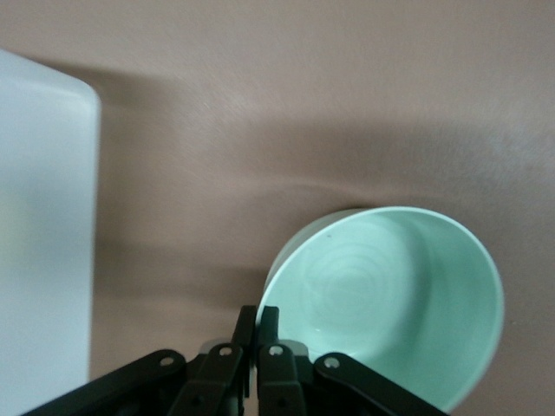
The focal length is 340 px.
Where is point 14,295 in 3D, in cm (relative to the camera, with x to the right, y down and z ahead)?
(-16.3, 5.1, 20.4)

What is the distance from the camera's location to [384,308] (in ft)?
0.649

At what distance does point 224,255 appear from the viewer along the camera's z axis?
0.201 m

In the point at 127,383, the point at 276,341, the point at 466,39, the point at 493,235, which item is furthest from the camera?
the point at 493,235

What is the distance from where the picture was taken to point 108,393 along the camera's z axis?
9.4cm

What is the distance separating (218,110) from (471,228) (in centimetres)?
15.7

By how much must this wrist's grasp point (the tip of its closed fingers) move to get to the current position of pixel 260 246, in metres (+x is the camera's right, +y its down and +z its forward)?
(-0.001, -0.042, 0.034)

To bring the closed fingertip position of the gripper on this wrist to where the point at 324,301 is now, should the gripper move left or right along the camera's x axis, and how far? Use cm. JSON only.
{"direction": "right", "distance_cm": 3.7}

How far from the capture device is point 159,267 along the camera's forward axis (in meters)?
0.204

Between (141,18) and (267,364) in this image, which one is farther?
(141,18)

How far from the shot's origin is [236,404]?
110 mm

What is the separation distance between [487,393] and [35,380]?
0.292 meters

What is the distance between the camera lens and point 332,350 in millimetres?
203

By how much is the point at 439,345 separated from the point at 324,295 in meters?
0.066

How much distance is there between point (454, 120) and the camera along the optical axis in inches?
7.00

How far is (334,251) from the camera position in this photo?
19.0cm

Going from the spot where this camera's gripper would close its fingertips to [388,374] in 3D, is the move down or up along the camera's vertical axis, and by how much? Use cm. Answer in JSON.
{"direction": "down", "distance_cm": 3.0}

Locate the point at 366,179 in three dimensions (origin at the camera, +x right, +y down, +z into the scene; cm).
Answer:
(4.8, -1.8, 18.7)

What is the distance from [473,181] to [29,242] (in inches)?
10.18

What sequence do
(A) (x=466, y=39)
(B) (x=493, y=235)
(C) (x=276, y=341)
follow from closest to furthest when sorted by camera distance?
(C) (x=276, y=341) → (A) (x=466, y=39) → (B) (x=493, y=235)

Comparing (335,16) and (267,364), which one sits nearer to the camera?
(267,364)

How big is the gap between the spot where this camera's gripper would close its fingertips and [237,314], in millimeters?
48

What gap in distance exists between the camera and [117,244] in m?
0.203

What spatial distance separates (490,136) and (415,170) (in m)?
0.042

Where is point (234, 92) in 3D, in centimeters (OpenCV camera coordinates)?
(-2.4, -6.4, 18.0)

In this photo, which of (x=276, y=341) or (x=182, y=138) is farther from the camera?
(x=182, y=138)

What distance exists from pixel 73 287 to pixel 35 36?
14.3 cm
